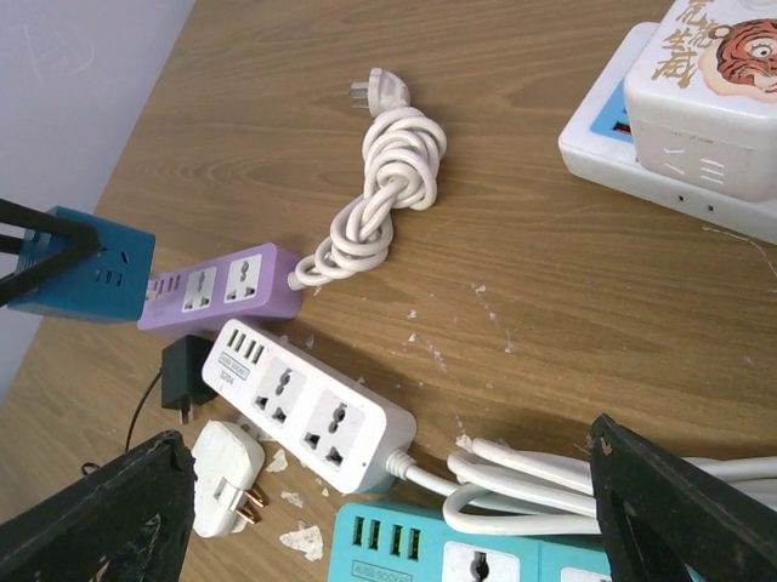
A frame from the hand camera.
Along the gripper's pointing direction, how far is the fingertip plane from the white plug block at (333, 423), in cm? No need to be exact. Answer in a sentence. Ignoring sideways offset, the white plug block at (333, 423) is ahead of the fingertips along the gripper's pointing direction by 13 cm.
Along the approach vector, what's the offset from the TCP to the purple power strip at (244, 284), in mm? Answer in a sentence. Only counting the approach direction, the purple power strip at (244, 284) is forward of the fingertip plane by 237 mm.
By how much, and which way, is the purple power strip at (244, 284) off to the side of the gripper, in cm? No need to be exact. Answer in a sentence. The lateral move that lines the hand up with the purple power strip at (244, 284) is 11 cm to the left.
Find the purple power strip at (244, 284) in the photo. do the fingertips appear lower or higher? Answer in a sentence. The fingertips are lower in the photo.
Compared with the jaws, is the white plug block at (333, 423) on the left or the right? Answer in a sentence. With respect to the fingers, the white plug block at (333, 423) is located on the left.
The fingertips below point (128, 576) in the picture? No.
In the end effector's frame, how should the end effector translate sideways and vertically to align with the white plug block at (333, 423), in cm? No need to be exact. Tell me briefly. Go 3 cm to the left and 11 cm down.
